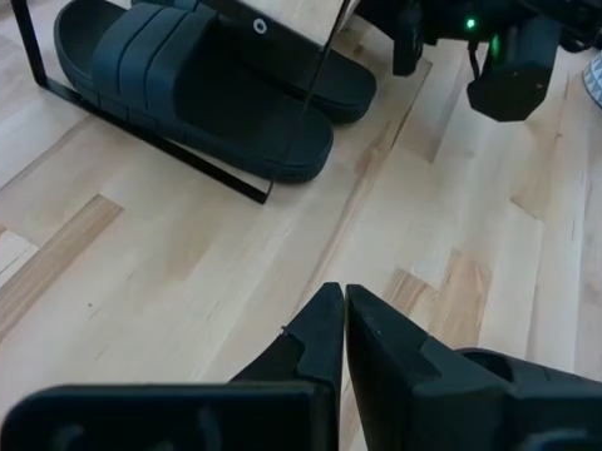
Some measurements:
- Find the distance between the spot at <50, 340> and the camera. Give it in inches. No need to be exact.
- 10 in
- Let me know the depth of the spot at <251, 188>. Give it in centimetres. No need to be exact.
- 33 cm
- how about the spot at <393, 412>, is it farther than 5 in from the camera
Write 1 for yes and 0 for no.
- 0
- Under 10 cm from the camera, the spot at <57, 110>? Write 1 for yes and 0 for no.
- 0
